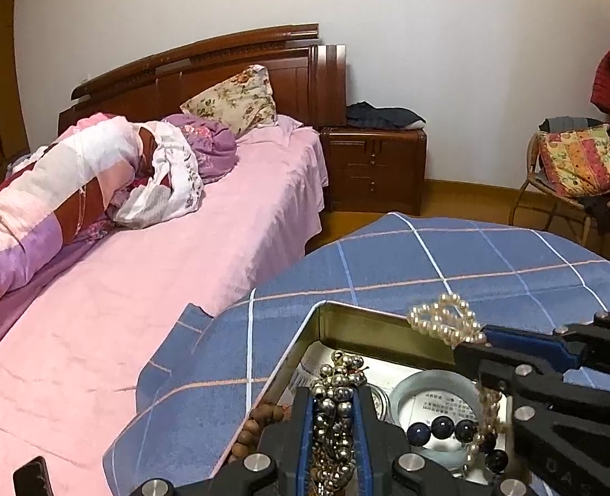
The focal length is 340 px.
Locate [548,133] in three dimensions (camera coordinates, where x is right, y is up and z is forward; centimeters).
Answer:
(108.8, 59.8, 119.6)

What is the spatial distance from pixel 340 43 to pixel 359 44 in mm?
106

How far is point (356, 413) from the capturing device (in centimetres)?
9.3

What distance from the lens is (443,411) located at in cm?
18.5

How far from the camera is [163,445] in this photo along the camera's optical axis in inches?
7.01

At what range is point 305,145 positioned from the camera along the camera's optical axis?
141.1 centimetres

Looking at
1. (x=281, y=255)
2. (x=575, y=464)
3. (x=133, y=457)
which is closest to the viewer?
(x=575, y=464)

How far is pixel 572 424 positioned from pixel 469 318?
0.290 feet

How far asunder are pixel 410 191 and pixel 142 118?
159.8 centimetres

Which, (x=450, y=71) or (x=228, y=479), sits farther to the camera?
(x=450, y=71)

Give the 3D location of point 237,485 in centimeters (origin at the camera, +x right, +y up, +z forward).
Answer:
(-1.6, -5.2, 6.0)

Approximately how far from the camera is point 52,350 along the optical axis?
44.8 centimetres

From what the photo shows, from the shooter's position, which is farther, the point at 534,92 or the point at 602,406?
the point at 534,92

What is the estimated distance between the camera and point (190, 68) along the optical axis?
1.66 m

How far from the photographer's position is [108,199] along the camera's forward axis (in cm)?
78.5

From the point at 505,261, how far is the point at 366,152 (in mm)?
1377

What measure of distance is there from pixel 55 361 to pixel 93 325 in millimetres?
98

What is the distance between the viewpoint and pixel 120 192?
0.83 m

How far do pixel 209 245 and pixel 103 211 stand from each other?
1.192 ft

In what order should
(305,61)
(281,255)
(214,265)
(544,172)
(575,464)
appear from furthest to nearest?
1. (305,61)
2. (544,172)
3. (281,255)
4. (214,265)
5. (575,464)

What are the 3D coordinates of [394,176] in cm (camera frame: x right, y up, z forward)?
(44.3, 37.1, 164.0)

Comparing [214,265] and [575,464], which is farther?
[214,265]

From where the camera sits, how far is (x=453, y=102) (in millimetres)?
1751
